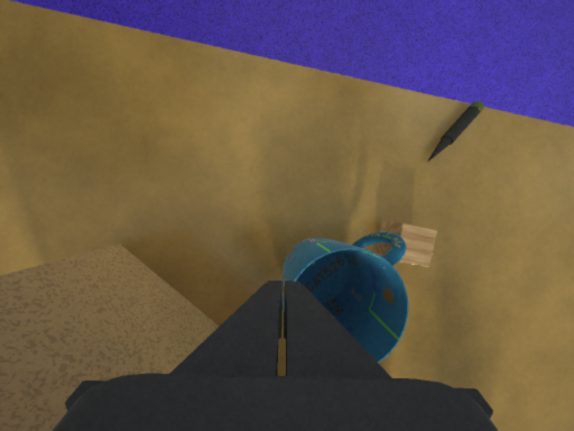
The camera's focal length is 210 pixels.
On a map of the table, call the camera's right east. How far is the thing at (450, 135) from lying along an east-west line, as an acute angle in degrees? 47 deg.
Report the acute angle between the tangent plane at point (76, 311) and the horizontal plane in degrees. 90 deg.
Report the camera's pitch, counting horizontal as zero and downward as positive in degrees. 83 deg.
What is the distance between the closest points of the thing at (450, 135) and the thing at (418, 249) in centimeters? 7 cm.
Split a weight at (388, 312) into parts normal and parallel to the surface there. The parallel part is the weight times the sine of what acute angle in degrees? 87 deg.
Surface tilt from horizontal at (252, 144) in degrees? 0 deg.
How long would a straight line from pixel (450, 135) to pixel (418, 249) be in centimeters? 13 cm.
